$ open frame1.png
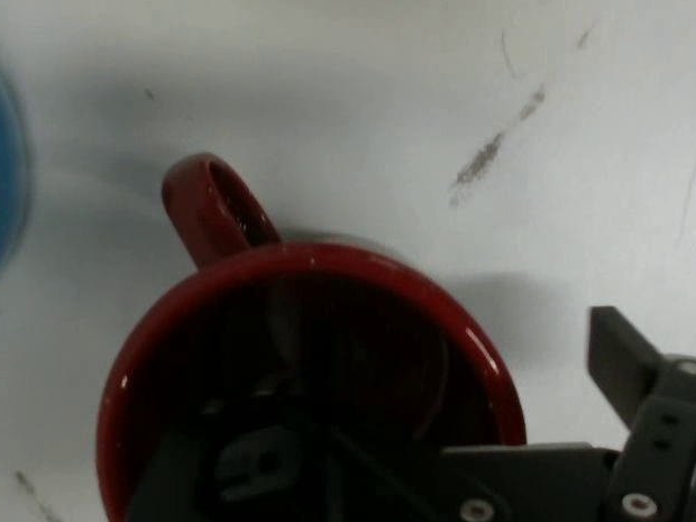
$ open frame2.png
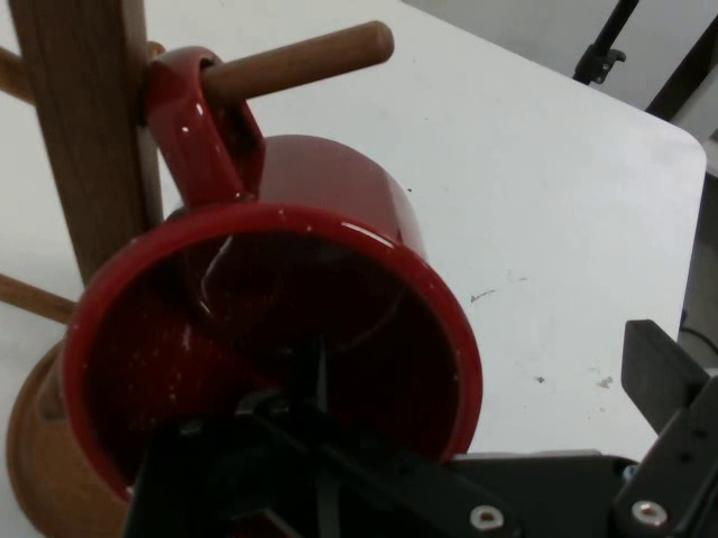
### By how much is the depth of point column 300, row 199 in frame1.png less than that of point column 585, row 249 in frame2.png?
284 mm

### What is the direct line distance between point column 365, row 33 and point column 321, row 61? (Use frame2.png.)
12 mm

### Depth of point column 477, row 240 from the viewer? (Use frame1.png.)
242 mm

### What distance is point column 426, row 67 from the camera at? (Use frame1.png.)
233 mm

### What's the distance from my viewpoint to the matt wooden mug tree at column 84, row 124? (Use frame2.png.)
160 mm

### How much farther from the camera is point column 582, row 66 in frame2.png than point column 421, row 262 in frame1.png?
526 mm

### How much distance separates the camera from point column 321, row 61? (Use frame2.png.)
161 mm

